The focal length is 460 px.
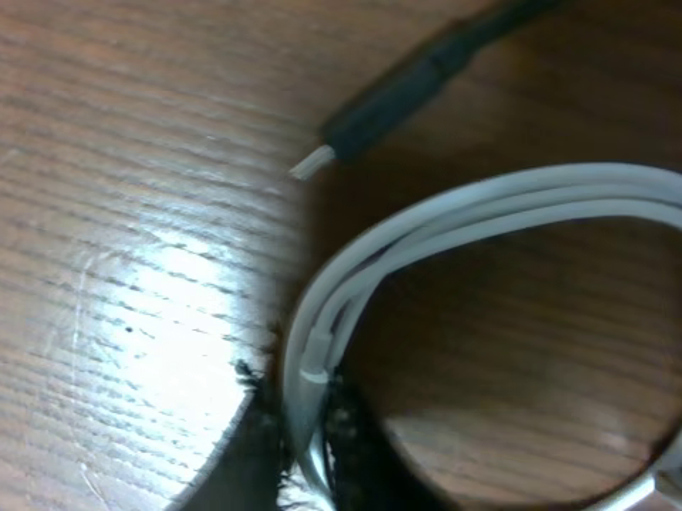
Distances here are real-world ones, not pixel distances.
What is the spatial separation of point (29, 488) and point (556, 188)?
0.454 ft

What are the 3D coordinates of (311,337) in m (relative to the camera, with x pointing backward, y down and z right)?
(-0.091, 0.016, -0.006)

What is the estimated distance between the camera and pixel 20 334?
97 millimetres

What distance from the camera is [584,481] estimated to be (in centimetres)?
10.3

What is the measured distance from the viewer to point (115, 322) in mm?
96

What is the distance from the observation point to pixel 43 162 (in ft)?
0.29

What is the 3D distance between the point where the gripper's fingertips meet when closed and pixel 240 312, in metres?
0.03

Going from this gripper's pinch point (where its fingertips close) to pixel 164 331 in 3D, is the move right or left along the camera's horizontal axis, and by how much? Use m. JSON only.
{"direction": "left", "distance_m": 0.028}

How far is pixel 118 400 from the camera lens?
0.331 ft

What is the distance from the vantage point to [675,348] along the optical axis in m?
0.09

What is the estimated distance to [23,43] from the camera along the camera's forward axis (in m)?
0.08

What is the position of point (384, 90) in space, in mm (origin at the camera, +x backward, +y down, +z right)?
(-83, -30, 7)

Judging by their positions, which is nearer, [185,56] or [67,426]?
[185,56]

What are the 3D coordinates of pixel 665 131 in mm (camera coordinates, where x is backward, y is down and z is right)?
(-85, -21, 55)

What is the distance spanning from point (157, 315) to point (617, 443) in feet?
0.33

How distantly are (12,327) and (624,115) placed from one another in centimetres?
13.0

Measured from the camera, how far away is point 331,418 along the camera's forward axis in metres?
0.08

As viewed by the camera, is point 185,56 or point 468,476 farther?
point 468,476

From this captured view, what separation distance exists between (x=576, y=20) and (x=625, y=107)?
1.7 cm

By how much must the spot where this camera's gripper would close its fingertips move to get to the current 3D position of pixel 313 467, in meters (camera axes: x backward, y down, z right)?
(-0.001, 0.010, 0.004)

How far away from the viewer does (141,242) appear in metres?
0.09

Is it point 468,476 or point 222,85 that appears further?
point 468,476

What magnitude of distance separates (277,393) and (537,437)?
0.06m

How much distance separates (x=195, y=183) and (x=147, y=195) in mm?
10
